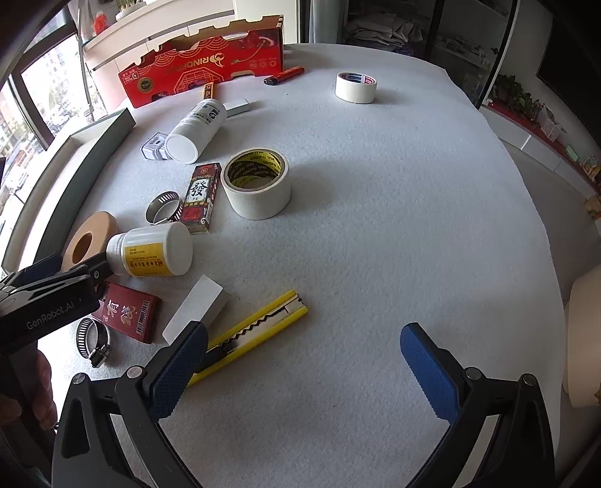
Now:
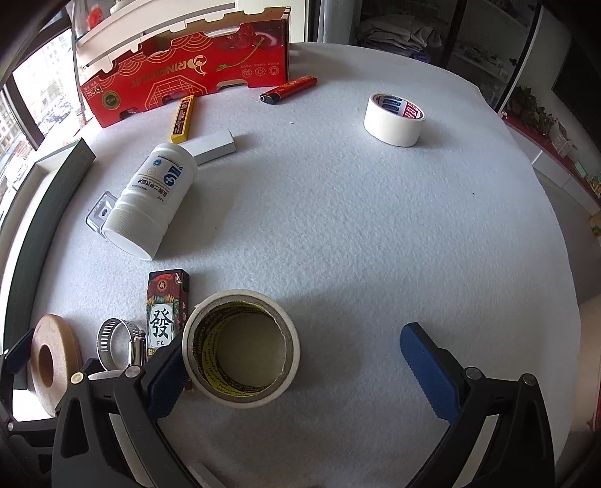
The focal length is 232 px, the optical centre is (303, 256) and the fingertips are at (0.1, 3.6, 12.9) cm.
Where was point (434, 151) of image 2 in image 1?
[387, 106]
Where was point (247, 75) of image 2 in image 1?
[254, 67]
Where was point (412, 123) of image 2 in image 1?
[367, 87]
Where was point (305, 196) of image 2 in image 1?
[294, 126]
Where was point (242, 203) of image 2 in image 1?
[256, 132]
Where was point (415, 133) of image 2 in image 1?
[371, 94]
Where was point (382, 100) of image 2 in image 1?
[347, 76]
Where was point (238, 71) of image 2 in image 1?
[247, 64]
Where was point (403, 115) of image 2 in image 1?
[364, 85]
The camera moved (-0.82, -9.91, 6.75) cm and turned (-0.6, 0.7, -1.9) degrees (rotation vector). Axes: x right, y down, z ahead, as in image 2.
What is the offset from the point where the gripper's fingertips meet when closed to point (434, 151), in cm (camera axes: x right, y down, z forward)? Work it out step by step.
In image 1: (387, 106)
Lens distortion: too large to triangulate
Estimated depth: about 17.5 cm
Right of the camera: about 12.3 cm
Down from the camera: about -9.9 cm
Offset = (right, down, depth) - fingertips = (12.3, -9.9, 17.5) - (0.1, 3.6, 12.9) = (12.2, -13.5, 4.6) cm
Would closing now pinch that exact spot? no
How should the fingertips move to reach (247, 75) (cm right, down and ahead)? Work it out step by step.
In image 1: (254, 67)
Lens distortion: too large to triangulate
Estimated depth: about 19.9 cm
Right of the camera: about -6.3 cm
Down from the camera: about -20.6 cm
Offset = (right, down, depth) - fingertips = (-6.3, -20.6, 19.9) - (0.1, 3.6, 12.9) = (-6.4, -24.2, 7.0) cm
Would closing now pinch that exact spot? no
